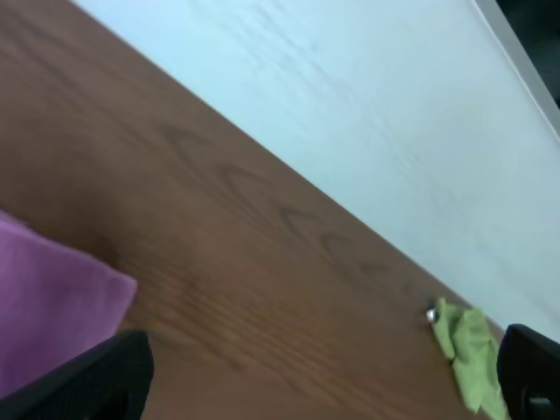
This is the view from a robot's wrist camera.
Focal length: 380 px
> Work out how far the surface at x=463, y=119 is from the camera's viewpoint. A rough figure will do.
60 cm
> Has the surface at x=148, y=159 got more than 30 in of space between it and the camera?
no
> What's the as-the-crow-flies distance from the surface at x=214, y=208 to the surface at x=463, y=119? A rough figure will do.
42 cm
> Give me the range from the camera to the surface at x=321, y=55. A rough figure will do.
54 cm
